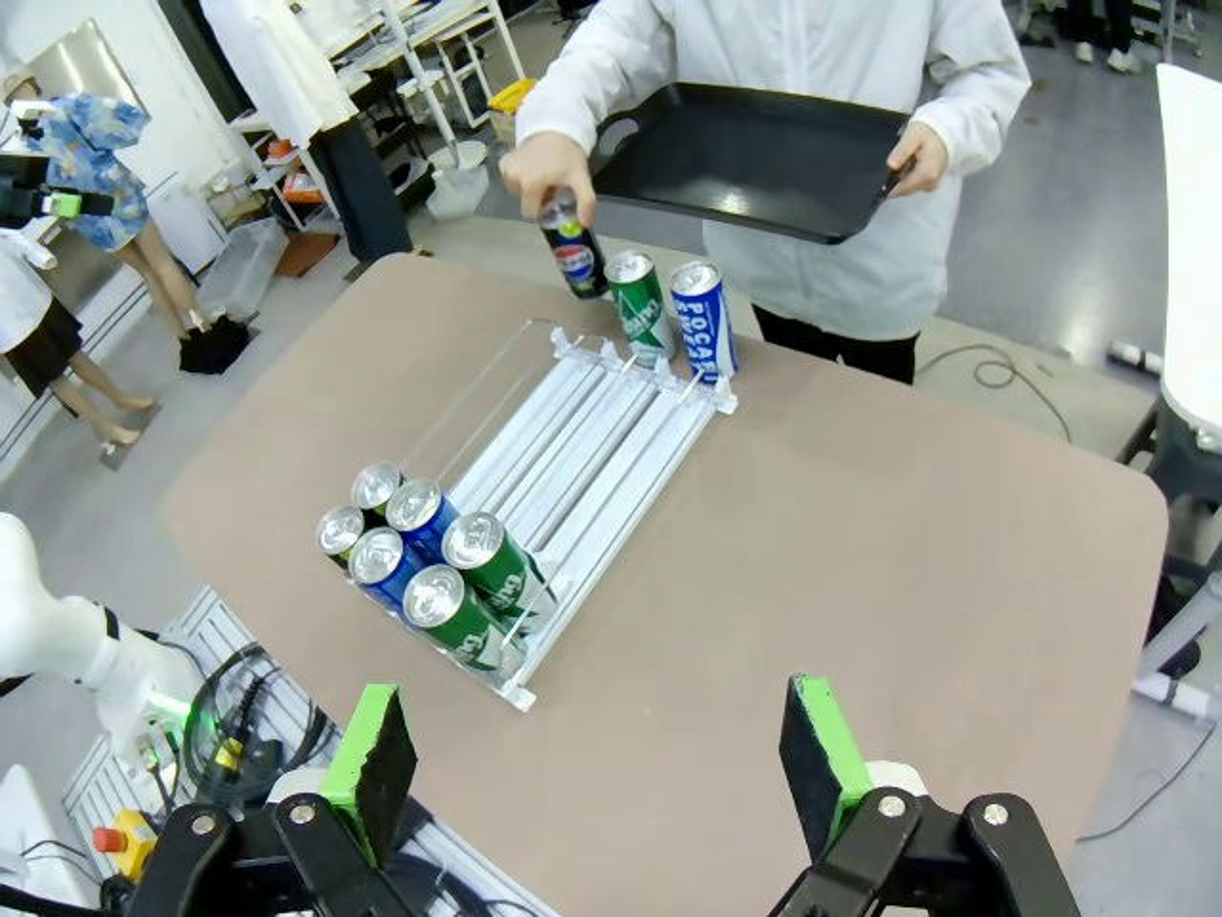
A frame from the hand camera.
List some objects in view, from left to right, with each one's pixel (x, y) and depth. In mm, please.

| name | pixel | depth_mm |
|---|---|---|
| mannequin | [39, 337] | 2019 |
| mannequin | [83, 138] | 1813 |
| clear plastic bin | [239, 277] | 2781 |
| blue soda can | [382, 566] | 535 |
| blue soda can | [419, 509] | 558 |
| green soda can | [438, 602] | 500 |
| green soda can | [480, 547] | 520 |
| white can rack | [569, 444] | 739 |
| green soda can | [632, 277] | 681 |
| blue soda can | [697, 287] | 656 |

